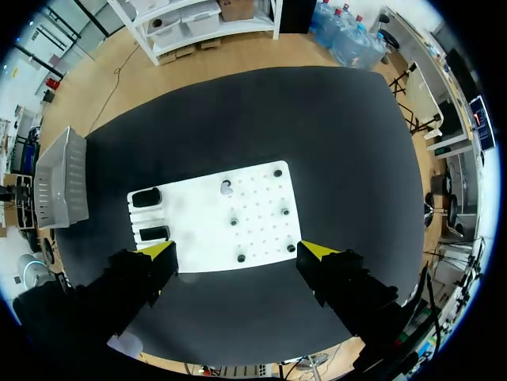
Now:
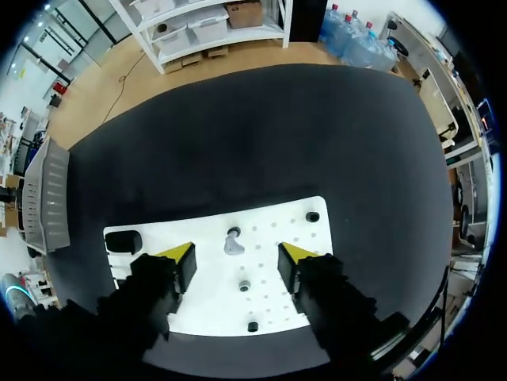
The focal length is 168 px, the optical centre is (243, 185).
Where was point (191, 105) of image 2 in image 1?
[194, 101]
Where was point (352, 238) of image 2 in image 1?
[311, 191]
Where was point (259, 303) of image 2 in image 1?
[245, 237]
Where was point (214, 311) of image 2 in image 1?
[212, 247]
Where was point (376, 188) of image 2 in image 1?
[330, 157]
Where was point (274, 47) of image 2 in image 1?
[265, 38]
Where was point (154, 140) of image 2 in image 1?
[167, 126]
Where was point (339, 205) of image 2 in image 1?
[299, 167]
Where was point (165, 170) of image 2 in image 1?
[178, 146]
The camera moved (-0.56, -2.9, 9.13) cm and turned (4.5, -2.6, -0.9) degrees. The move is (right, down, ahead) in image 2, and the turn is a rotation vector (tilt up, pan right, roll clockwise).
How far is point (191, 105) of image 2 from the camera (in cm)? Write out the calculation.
Match in image 1: (194, 101)
Lens distortion: too large to triangulate
Estimated depth ≈ 20.0 cm
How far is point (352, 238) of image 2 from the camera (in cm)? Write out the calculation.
Match in image 1: (311, 191)
Lens distortion: too large to triangulate
Estimated depth ≈ 15.6 cm
